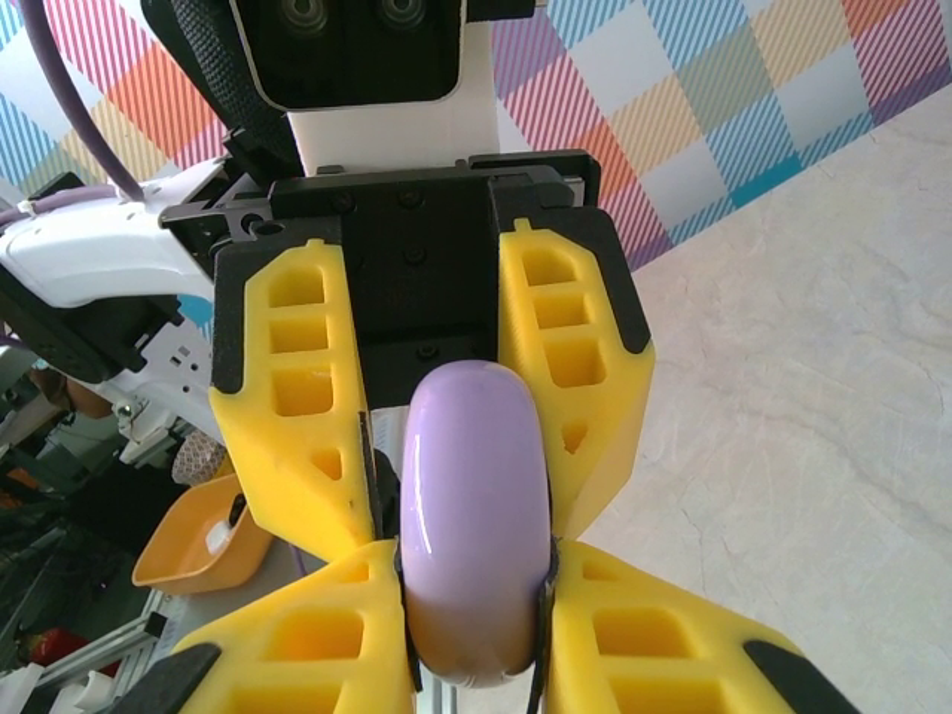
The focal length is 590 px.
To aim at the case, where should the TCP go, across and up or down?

left: 0.001 meters and up: 0.024 meters

